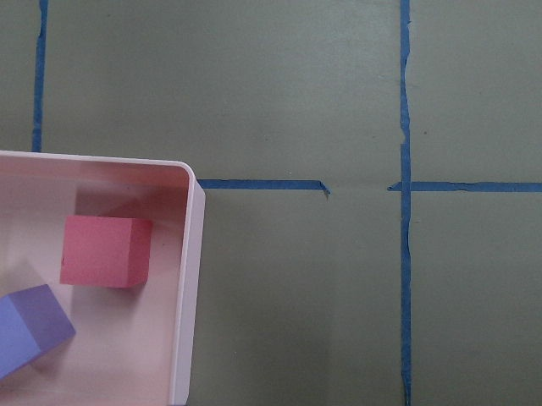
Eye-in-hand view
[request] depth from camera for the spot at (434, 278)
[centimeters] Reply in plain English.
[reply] It's 40.8 cm away.
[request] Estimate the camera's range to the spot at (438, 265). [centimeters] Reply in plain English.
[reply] The depth is 40.9 cm.
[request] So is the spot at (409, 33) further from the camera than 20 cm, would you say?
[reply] yep
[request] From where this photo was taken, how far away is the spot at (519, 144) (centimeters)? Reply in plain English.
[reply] Approximately 41.7 cm.
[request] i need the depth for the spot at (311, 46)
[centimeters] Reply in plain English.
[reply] I'd estimate 42.9 cm.
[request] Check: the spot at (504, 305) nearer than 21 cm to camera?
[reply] nope
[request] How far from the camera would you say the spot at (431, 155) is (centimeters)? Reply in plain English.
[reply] 41.8 cm or so.
